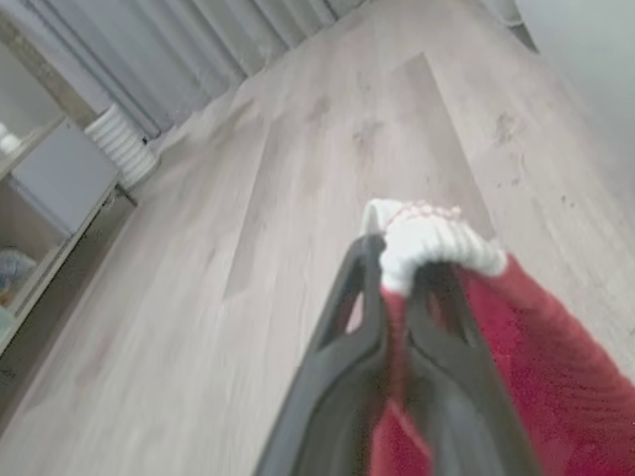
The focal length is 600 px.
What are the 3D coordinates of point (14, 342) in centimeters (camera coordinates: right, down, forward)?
(-111.7, 38.6, 238.5)

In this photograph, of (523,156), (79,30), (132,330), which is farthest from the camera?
(79,30)

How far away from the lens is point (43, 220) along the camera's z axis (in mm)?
2323

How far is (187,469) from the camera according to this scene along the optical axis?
3.849ft

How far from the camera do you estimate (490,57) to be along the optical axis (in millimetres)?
1701

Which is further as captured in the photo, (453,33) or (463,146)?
(453,33)

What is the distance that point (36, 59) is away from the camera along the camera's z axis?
2902mm

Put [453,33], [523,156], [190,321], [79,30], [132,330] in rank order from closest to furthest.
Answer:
1. [523,156]
2. [190,321]
3. [132,330]
4. [453,33]
5. [79,30]

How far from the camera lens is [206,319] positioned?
62.02 inches

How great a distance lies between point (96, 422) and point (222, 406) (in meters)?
0.442

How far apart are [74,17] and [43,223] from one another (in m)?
1.641

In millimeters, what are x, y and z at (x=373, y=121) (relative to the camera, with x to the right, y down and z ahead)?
(179, -370, 1881)

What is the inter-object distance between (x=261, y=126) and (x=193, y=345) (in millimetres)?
1318

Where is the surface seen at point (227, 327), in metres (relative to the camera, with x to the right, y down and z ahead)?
(-0.209, 0.212, 1.472)

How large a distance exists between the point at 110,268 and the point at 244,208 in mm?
676

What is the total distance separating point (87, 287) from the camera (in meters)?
2.352

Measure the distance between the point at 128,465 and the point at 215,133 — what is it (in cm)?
190.5

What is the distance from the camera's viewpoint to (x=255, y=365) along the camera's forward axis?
1.281m

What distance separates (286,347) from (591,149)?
72.9 centimetres

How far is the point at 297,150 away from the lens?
6.930 feet

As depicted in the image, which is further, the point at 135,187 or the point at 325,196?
the point at 135,187

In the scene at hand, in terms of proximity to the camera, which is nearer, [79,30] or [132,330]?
[132,330]

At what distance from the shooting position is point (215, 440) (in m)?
1.181
